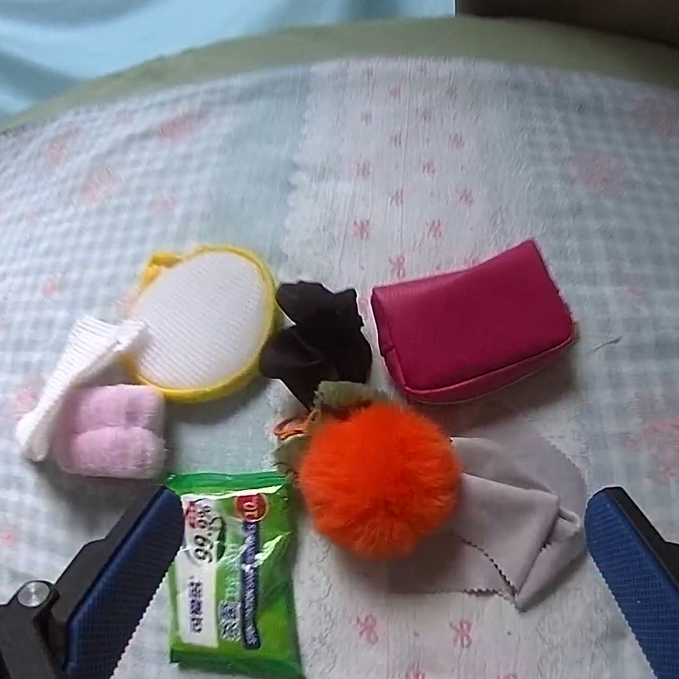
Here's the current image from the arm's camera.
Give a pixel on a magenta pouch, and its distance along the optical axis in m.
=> (x=469, y=323), 0.233 metres
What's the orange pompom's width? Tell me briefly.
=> Somewhere near 0.071 metres.
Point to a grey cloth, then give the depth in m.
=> (x=523, y=521), 0.215 metres
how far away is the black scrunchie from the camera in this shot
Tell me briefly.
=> The depth is 0.248 metres.
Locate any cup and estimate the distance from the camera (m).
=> I don't see the cup anywhere in the frame.
